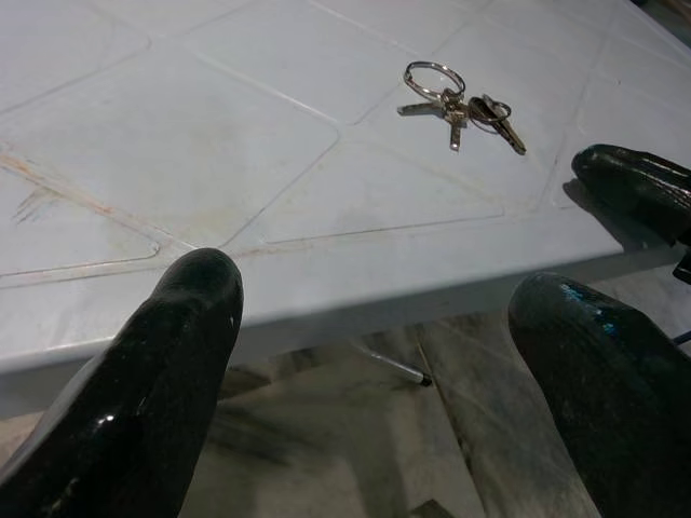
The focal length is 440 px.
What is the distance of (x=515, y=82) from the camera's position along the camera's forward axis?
319 mm

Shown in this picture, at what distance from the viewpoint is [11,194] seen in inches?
6.44

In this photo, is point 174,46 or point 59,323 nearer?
point 59,323

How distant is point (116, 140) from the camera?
0.190 m

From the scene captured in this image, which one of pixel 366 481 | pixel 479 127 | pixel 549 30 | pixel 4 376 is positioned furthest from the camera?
pixel 366 481

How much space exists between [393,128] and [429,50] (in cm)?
10.5

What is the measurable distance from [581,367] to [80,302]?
150 mm

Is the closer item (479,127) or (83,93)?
(83,93)

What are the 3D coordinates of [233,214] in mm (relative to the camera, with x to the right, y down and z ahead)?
(-49, -20, 185)

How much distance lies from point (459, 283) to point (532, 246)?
0.053 meters

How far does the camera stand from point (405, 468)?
84.3cm

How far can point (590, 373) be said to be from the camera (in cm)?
7.3

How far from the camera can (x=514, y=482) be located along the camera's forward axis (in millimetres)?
882

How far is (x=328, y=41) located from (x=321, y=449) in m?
0.742

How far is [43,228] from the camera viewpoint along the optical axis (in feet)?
0.523

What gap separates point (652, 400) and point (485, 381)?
982mm

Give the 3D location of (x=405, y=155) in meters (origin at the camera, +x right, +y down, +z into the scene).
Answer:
(0.030, -0.056, 0.237)

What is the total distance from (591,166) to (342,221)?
14.6 centimetres

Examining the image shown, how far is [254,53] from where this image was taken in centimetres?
25.5

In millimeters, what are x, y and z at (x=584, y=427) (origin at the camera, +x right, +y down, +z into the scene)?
(40, 29, 75)

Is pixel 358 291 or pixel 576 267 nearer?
pixel 358 291

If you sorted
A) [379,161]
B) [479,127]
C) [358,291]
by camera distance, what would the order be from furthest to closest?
[479,127] → [379,161] → [358,291]

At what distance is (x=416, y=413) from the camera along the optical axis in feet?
2.928
